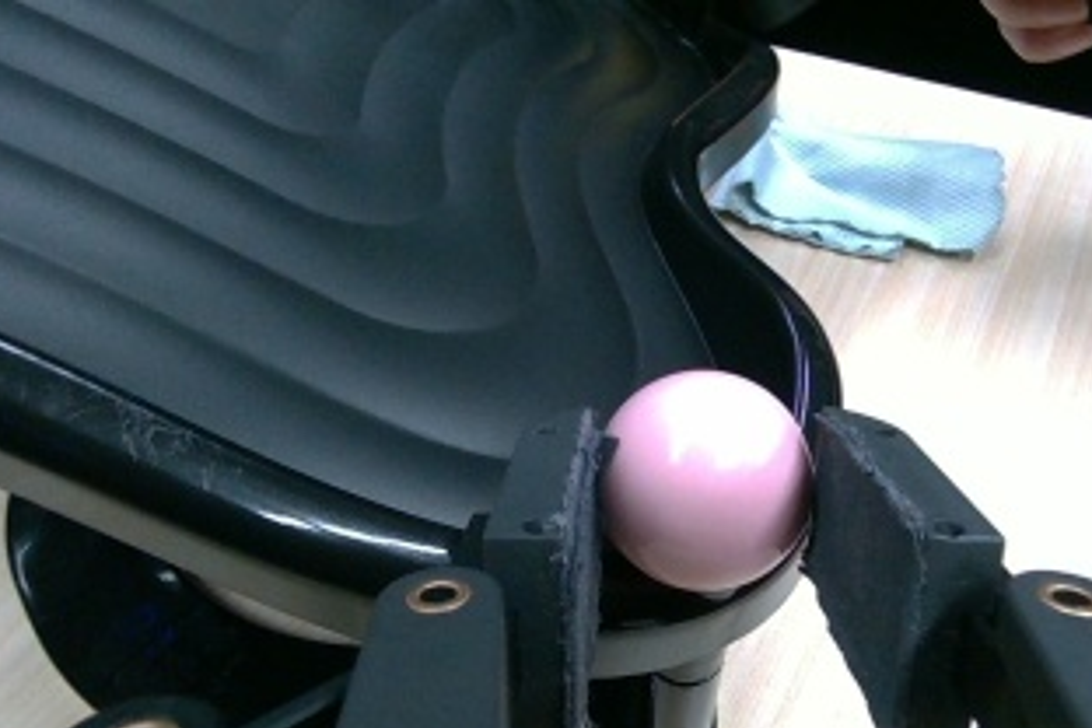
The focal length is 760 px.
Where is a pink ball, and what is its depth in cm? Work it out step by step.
Location: (705, 477)
Opposite edges: (707, 372), (707, 593)
Size in the image = 593 − 372 = 221 px
True size ≈ 2.7 cm
Distance = focal length × true size / size in the image = 760 × 2.7 / 221 = 9.3 cm
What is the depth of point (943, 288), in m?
0.355
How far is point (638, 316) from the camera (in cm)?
19.5
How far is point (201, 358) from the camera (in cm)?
13.1
